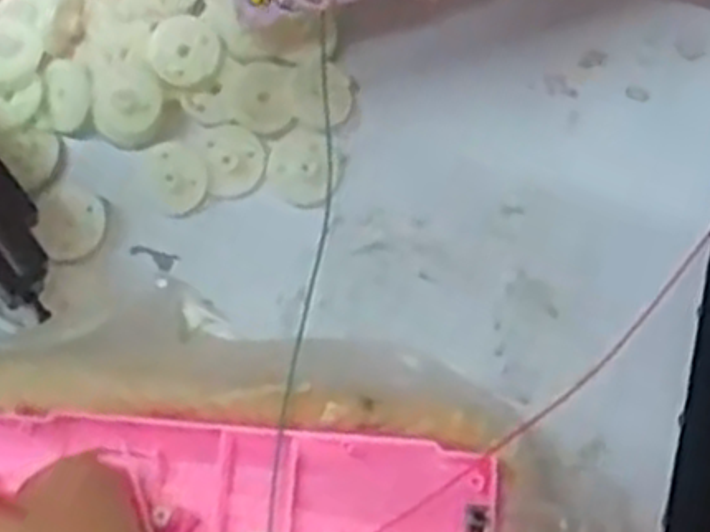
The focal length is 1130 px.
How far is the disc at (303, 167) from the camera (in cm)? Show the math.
Edge pixels: (302, 127), (303, 208)
Real span ≈ 2.6 cm
Span in the image = √((303 - 302)² + (208 - 127)²) = 81 px
Distance = focal length · real span / span in the image = 1130 · 2.6 / 81 = 36.3 cm
